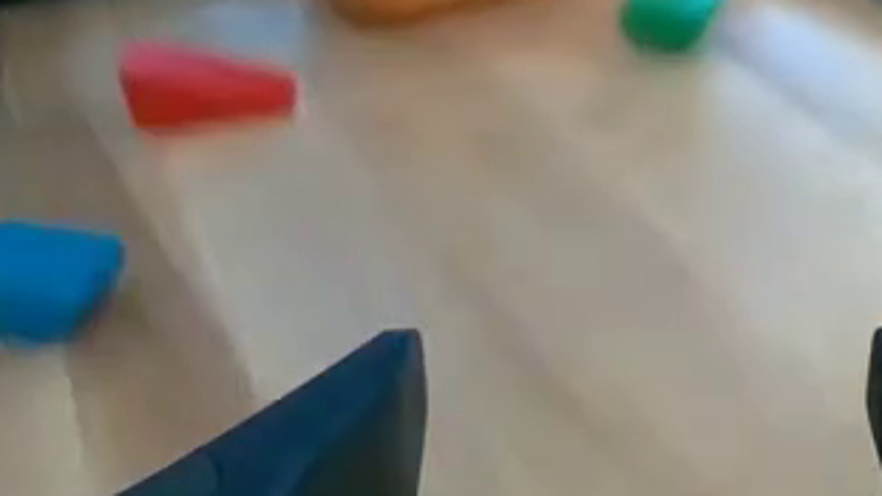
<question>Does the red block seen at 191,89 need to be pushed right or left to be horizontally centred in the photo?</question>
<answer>Right.</answer>
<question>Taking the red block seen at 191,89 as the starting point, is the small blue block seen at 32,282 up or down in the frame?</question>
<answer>Down.</answer>
